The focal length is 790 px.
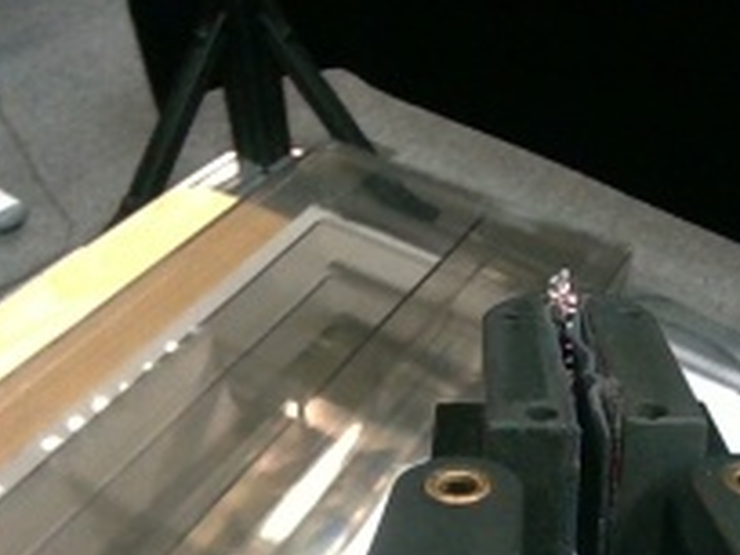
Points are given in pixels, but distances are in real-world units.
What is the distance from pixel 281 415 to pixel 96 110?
1.65m

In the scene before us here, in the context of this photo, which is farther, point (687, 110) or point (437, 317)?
point (687, 110)

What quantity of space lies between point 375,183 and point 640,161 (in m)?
1.00

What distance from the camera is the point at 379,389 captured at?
0.822 ft

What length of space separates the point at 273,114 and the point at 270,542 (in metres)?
1.35

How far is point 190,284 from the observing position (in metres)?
0.27

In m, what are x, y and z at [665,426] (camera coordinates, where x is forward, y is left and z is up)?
(0.074, -0.029, -0.015)

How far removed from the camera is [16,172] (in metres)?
1.60

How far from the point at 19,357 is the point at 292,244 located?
18.9 cm

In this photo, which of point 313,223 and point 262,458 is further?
point 313,223

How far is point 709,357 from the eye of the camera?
269 millimetres

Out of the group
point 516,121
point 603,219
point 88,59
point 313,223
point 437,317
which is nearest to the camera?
point 437,317

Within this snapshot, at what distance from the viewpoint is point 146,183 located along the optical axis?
4.594ft

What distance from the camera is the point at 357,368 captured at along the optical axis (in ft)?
0.84

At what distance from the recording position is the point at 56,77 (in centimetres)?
186.0

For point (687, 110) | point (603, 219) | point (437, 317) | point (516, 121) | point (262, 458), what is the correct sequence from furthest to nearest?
point (603, 219) → point (516, 121) → point (687, 110) → point (437, 317) → point (262, 458)

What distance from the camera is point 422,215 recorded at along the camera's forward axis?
29.7 centimetres

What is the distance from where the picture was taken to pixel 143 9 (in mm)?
1379

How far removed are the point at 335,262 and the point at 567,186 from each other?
1329 millimetres

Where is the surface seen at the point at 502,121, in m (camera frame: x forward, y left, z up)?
(1.343, -0.229, 0.264)

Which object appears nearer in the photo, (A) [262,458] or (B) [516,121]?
(A) [262,458]

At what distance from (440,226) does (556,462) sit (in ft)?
0.72

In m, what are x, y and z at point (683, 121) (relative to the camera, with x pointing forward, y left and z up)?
(1.111, -0.457, 0.228)
